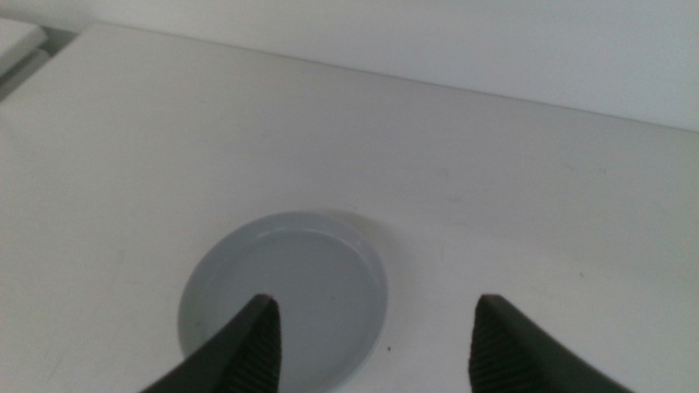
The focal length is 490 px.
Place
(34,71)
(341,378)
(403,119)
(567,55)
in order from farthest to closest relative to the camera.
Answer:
(34,71) > (403,119) > (567,55) > (341,378)

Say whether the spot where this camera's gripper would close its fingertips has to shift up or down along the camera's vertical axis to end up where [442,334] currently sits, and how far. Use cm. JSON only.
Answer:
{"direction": "down", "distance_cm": 8.4}

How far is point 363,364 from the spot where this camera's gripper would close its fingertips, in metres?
0.30

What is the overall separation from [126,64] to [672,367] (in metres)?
0.75

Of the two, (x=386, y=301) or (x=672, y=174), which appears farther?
(x=672, y=174)

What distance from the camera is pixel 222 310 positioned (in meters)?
0.46

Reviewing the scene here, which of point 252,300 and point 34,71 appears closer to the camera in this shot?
point 252,300

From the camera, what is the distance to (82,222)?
0.55 m

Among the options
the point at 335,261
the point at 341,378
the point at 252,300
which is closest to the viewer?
the point at 252,300

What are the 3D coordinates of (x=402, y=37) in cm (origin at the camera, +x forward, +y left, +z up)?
(59.6, -7.3, 19.4)

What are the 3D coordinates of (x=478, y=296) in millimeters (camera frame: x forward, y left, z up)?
(441, -122, -87)

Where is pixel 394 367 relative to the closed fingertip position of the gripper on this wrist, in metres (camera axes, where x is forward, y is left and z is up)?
(0.290, -0.036, -0.107)

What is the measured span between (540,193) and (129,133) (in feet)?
1.62

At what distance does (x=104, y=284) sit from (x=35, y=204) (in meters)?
0.16

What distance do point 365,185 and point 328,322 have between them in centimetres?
16.2

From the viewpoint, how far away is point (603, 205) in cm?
48.5

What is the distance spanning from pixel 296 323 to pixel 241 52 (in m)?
0.43

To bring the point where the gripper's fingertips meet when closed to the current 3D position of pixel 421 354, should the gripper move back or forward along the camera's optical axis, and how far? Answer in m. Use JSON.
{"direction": "forward", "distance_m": 0.295}

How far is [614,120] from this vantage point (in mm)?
553

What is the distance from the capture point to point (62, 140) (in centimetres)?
64.1

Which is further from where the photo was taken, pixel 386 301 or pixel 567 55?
pixel 567 55

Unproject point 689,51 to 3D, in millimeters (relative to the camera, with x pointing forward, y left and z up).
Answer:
(471, -332, 141)

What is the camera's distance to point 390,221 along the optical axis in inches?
19.75

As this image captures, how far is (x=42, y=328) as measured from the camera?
474mm

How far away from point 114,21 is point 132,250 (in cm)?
44.7

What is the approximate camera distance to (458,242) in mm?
477

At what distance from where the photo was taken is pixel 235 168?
0.57 m
